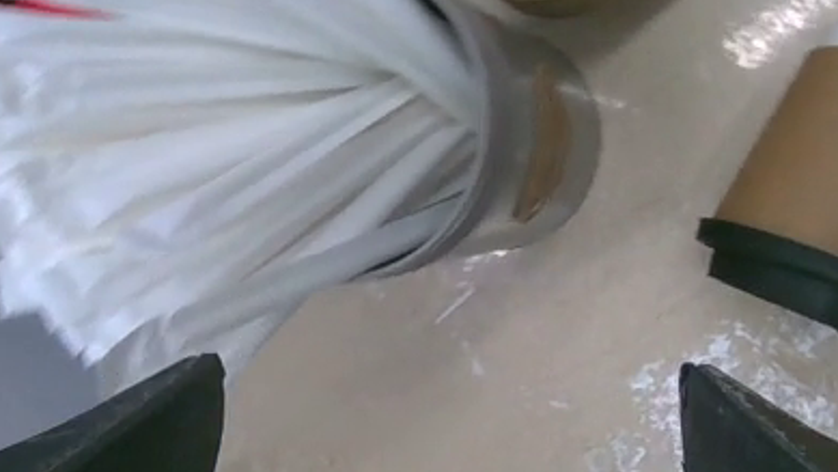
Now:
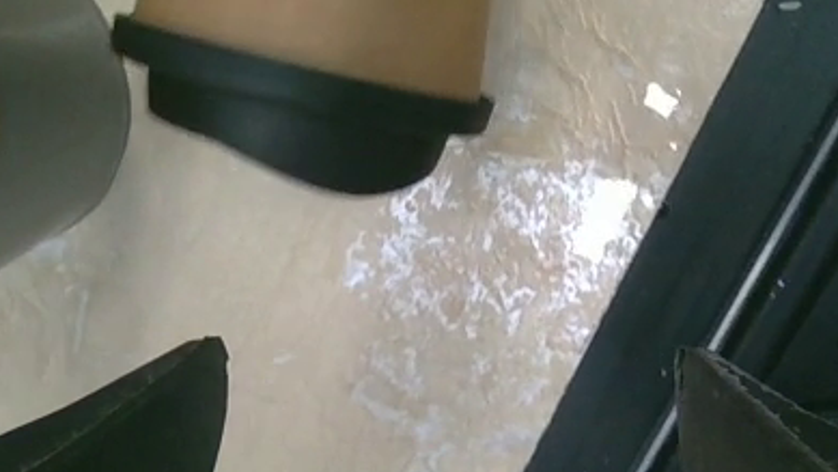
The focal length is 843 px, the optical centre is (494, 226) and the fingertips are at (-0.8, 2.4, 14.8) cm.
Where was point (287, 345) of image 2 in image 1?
[568, 398]
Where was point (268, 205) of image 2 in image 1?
[621, 308]
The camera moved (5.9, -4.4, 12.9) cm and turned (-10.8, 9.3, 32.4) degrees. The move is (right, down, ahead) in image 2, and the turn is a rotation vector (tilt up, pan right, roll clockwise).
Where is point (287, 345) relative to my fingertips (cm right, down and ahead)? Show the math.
In image 1: (568, 398)
Lens distortion: small
Corrected for the turn = (568, 398) rotated by (10.8, -9.3, -32.4) degrees = (473, 217)
Shift in x = 473 - 287 = 186 px
Pixels from centre = 473 - 494 = -21 px
Depth = (focal length * move right - pixels from centre * move ahead) / shift = (843 * 5.9 - (-21) * 12.9) / 186 = (4973.7 - (-270.9)) / 186 = 5244.6 / 186 = 28.2 cm
Right of the camera = (x - centre x) * depth / focal length = (287 - 494) * 28.2 / 843 = -6.9 cm
Down from the camera = (y - centre y) * depth / focal length = (345 - 226) * 28.2 / 843 = 4.0 cm
Offset = (right, down, depth) - fingertips = (-6.9, 4.0, 28.2) - (-0.8, 2.4, 14.8) = (-6.1, 1.6, 13.4) cm
Would the fingertips close on that exact spot? no
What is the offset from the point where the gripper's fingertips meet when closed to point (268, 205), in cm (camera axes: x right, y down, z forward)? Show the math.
In image 1: (621, 308)
Lens distortion: small
Corrected for the turn = (621, 308) rotated by (10.8, -9.3, -32.4) degrees = (470, 114)
Shift in x = 470 - 268 = 202 px
Pixels from centre = 470 - 494 = -24 px
Depth = (focal length * move right - pixels from centre * move ahead) / shift = (843 * 5.9 - (-24) * 12.9) / 202 = (4973.7 - (-309.6)) / 202 = 5283.3 / 202 = 26.2 cm
Right of the camera = (x - centre x) * depth / focal length = (268 - 494) * 26.2 / 843 = -7.0 cm
Down from the camera = (y - centre y) * depth / focal length = (205 - 226) * 26.2 / 843 = -0.7 cm
Offset = (right, down, depth) - fingertips = (-7.0, -0.7, 26.2) - (-0.8, 2.4, 14.8) = (-6.2, -3.1, 11.4) cm
Would the fingertips close on that exact spot? no
